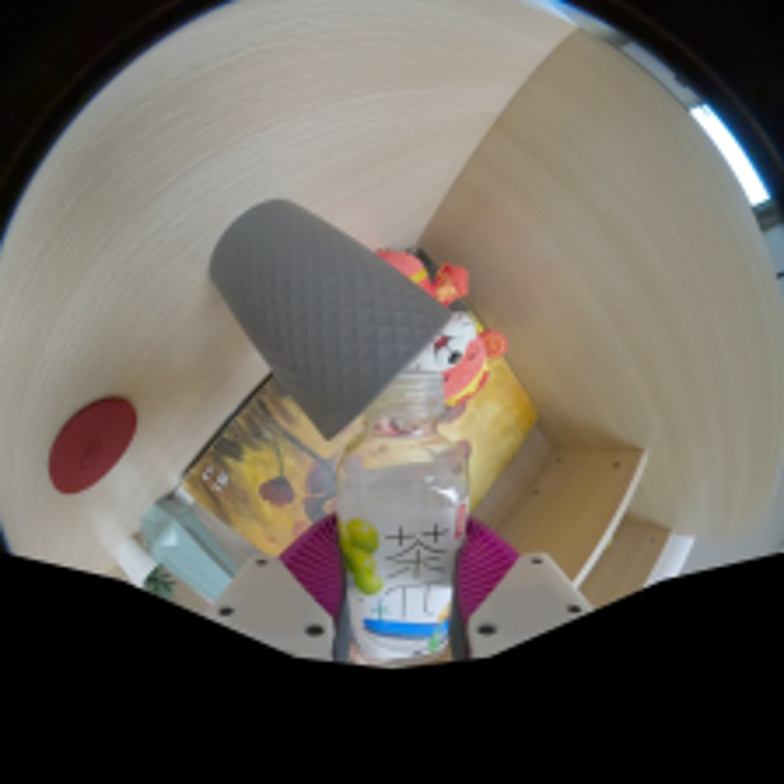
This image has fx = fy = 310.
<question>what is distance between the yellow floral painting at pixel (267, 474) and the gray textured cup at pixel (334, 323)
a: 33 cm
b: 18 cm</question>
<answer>a</answer>
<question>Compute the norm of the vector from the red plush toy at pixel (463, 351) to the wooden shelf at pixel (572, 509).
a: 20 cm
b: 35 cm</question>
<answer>b</answer>
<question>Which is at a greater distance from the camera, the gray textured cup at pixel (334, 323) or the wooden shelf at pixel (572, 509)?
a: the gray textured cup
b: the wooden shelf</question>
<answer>b</answer>
